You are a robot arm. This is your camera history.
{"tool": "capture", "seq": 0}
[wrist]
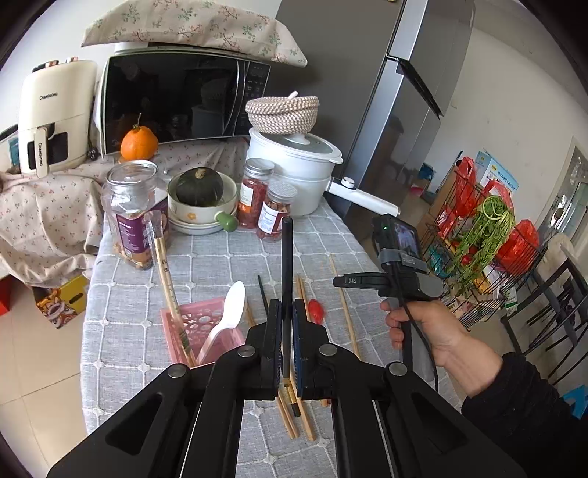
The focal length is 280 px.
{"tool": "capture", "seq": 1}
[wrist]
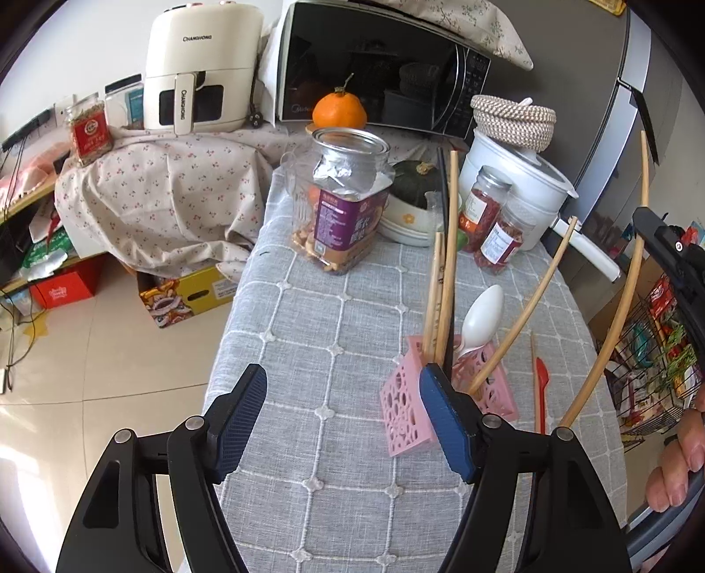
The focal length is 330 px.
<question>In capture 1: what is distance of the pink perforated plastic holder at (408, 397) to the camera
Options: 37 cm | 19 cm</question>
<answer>19 cm</answer>
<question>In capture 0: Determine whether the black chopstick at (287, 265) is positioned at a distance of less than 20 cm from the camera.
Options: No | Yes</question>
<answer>Yes</answer>
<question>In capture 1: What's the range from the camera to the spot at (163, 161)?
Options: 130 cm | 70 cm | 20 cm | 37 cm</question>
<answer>37 cm</answer>
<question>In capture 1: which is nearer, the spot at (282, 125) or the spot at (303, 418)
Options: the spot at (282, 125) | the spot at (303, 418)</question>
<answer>the spot at (303, 418)</answer>
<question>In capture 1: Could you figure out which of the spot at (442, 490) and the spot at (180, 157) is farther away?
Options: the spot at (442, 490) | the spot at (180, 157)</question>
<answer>the spot at (180, 157)</answer>
